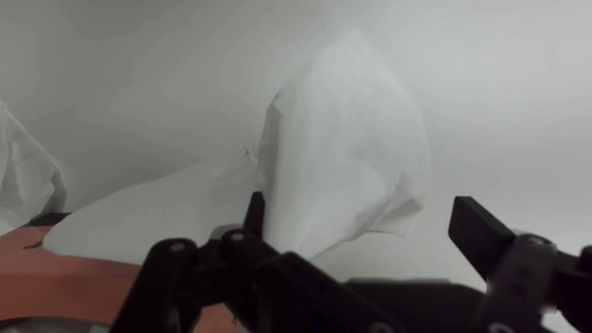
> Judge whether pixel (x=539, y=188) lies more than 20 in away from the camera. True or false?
False
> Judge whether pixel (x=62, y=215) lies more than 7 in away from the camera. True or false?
True
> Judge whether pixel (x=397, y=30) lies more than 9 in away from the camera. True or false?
True
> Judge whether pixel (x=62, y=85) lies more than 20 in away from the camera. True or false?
False
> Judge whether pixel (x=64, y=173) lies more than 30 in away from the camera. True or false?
False
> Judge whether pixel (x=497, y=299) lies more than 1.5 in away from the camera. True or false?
True
